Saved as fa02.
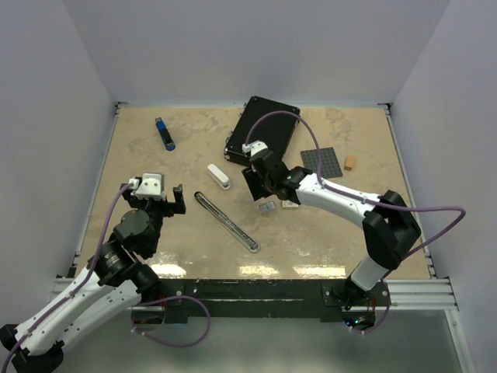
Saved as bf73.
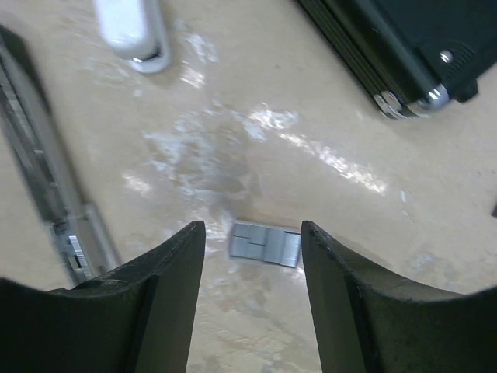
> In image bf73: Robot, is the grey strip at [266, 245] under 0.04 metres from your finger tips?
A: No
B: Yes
A
